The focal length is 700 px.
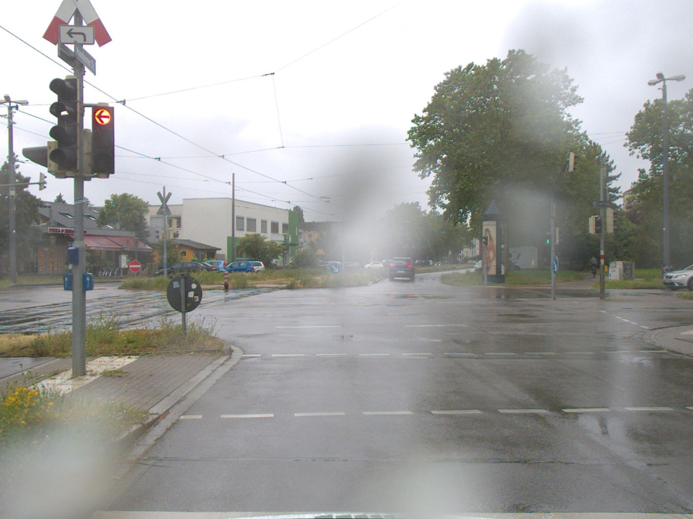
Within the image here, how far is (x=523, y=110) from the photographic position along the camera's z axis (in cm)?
5082

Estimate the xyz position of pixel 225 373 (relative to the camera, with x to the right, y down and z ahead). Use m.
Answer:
(-1.60, 1.45, 9.26)

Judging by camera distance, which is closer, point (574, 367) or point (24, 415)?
point (24, 415)

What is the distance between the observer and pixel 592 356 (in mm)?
11170

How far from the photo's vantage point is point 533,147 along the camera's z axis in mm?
48071

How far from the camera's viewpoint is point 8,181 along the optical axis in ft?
160

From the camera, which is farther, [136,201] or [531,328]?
[136,201]

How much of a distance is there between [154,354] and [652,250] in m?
69.8

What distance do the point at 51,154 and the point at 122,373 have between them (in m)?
2.74

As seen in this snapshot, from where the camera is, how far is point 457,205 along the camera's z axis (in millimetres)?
57044

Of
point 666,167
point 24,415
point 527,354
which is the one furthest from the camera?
point 666,167

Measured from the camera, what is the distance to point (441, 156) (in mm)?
51308

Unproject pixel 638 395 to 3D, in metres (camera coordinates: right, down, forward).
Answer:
(3.29, 1.46, 7.96)

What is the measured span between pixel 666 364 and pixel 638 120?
118 feet

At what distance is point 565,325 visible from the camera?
1599 centimetres

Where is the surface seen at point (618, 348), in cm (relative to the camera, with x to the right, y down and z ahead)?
(468, 146, 1212)

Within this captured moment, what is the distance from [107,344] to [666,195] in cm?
3521

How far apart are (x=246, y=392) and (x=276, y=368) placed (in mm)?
1706

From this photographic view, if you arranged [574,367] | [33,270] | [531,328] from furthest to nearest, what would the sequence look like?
1. [33,270]
2. [531,328]
3. [574,367]

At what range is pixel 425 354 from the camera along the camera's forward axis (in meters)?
11.2

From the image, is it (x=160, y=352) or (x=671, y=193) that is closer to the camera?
(x=160, y=352)

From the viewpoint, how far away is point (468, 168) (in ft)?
163

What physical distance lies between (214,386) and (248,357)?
91.3 inches
